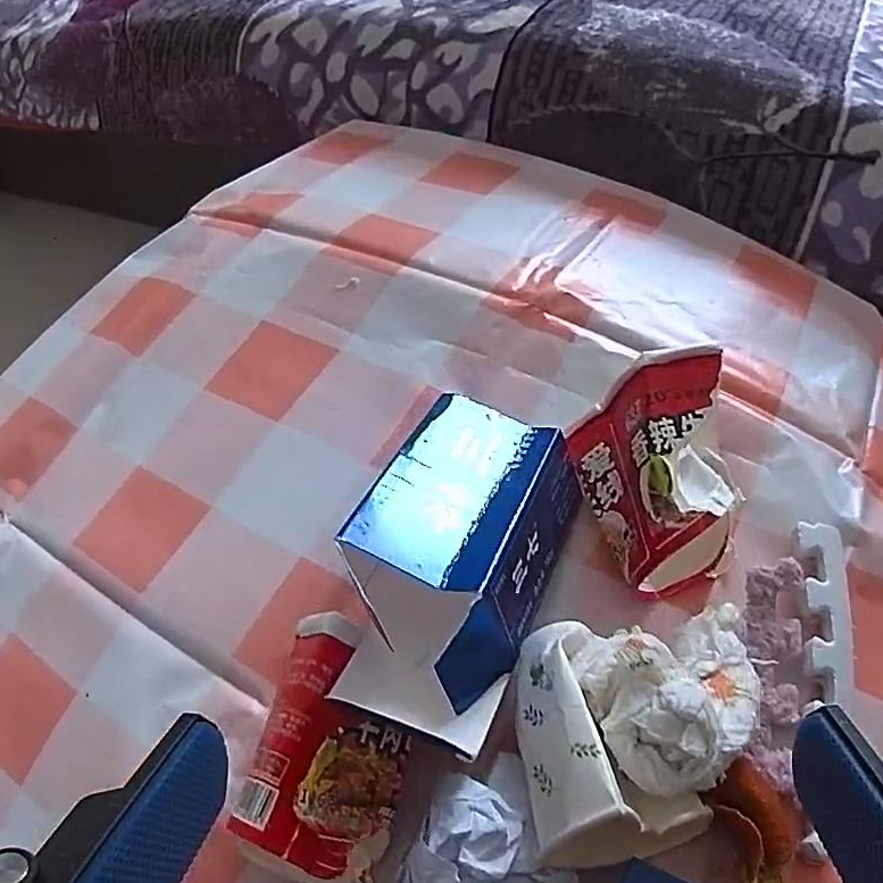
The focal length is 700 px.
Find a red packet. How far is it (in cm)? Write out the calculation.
Position in the image: (647, 454)
Edges: (640, 358), (665, 596)
Size in pixels = sqrt((665 - 640)^2 + (596 - 358)^2) = 239 px
Actual size: about 10.2 cm
Distance = focal length * actual size / size in pixels = 700 * 10.2 / 239 = 29.9 cm
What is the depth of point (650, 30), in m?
0.447
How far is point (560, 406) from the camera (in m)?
0.349
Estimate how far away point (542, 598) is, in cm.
27.5
